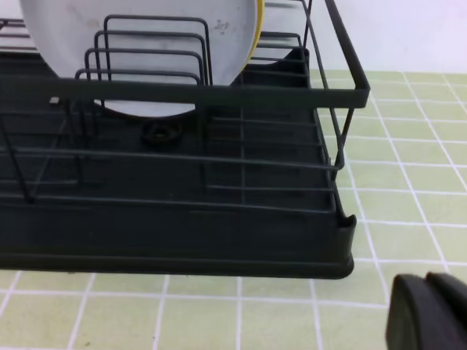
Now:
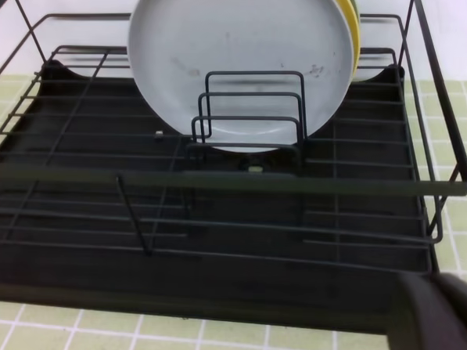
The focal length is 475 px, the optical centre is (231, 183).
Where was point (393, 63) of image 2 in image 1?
[299, 45]
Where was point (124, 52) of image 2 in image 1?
[22, 25]
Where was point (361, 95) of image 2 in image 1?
[268, 74]
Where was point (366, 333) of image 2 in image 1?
[272, 278]
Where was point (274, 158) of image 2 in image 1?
[180, 123]
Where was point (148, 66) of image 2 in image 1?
[41, 11]
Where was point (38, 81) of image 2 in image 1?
out of view
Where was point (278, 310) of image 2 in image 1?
[179, 259]
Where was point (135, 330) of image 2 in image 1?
[10, 285]
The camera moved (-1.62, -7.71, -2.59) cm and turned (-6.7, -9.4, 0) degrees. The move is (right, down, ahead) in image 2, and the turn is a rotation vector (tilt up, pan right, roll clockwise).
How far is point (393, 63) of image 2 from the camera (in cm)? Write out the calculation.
Match in image 1: (299, 45)
Lens distortion: small
Without the rotation = (299, 45) rotated by (6.7, 9.4, 0) degrees = (386, -25)
Shift in y = -25 − 63 = -88 px
Pixels from centre = -25 − 183 = -208 px
Depth = (focal length × move down − pixels from centre × move ahead) ÷ shift = (475 × (-7.71) − (-208) × (-2.59)) ÷ (-88) = (-3662.25 − 538.72) ÷ (-88) = -4200.97 ÷ (-88) = 47.7 cm
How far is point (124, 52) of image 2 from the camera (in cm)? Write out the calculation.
Match in image 1: (22, 25)
Lens distortion: small
Without the rotation = (22, 25) rotated by (6.7, 9.4, 0) degrees = (102, -28)
Shift in y = -28 − 52 = -80 px
Pixels from centre = -28 − 183 = -211 px
Depth = (focal length × move down − pixels from centre × move ahead) ÷ shift = (475 × (-7.71) − (-211) × (-2.59)) ÷ (-80) = (-3662.25 − 546.49) ÷ (-80) = -4208.74 ÷ (-80) = 52.6 cm
